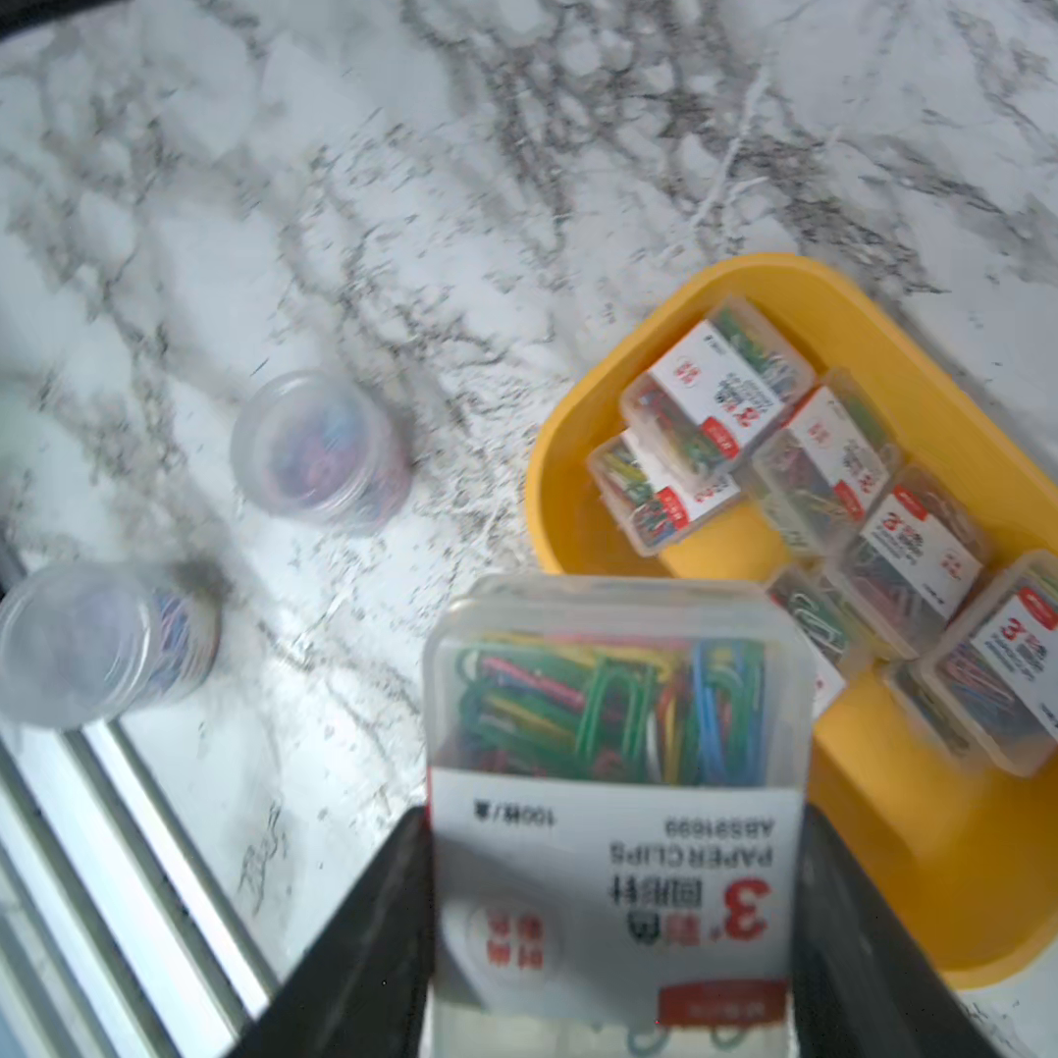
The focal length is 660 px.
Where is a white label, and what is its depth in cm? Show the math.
Position in the image: (614, 898)
Edge pixels: (435, 890), (792, 912)
Apparent span = √((792 - 435)² + (912 - 890)²) = 358 px
True span ≈ 4.5 cm
Distance from the camera = focal length · true span / apparent span = 660 · 4.5 / 358 = 8.3 cm
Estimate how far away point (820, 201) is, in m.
0.355
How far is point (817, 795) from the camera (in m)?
0.294
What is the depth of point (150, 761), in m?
0.294
